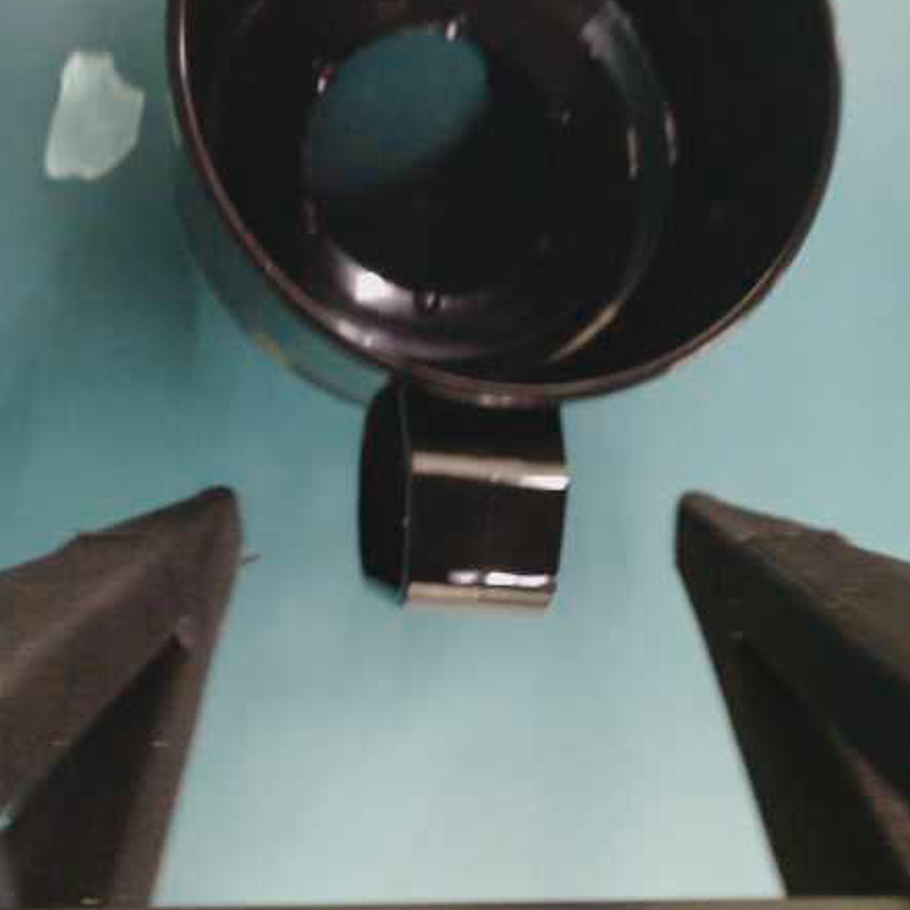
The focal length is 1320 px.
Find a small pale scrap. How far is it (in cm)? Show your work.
Position in the image: (100, 108)
Edges: (84, 179), (109, 55)
Size in the image = √((109 − 84)² + (179 − 55)²) = 126 px
True size ≈ 1.8 cm
Distance from the camera = focal length × true size / size in the image = 1320 × 1.8 / 126 = 18.9 cm
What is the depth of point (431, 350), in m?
0.179
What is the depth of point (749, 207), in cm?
15.2
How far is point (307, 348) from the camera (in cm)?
14.3
